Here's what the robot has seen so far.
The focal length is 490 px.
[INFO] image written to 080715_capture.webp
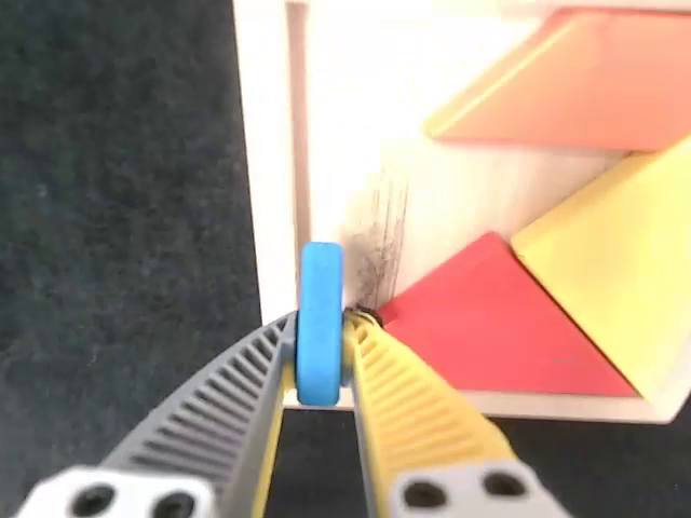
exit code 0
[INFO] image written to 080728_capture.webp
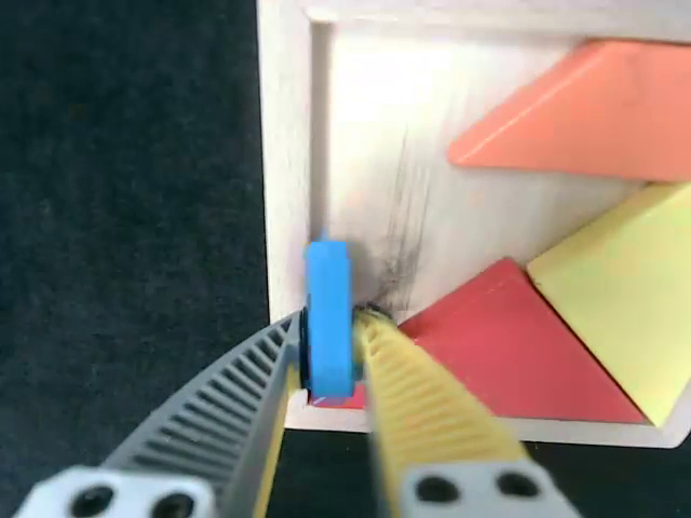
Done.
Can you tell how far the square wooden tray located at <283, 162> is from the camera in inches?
~4.1 inches.
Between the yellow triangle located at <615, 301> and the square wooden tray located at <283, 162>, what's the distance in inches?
~3.3 inches.
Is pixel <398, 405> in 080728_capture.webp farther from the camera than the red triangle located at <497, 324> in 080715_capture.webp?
No.
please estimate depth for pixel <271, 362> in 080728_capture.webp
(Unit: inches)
~4.1 inches.
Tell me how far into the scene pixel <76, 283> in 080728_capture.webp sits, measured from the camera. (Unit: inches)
~5.1 inches.
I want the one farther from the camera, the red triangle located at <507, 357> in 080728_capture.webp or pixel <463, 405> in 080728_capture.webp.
The red triangle located at <507, 357> in 080728_capture.webp.
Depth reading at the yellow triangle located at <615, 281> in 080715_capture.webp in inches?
~4.7 inches.
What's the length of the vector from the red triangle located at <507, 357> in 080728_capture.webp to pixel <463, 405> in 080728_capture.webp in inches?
~1.6 inches.
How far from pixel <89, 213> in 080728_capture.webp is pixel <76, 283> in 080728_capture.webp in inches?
~0.9 inches.
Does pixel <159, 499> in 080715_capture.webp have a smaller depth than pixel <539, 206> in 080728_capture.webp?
Yes.
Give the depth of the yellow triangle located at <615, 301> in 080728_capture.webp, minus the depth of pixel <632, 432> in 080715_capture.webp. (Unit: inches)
-1.3 inches.
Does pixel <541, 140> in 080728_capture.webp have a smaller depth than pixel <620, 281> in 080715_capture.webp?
Yes.
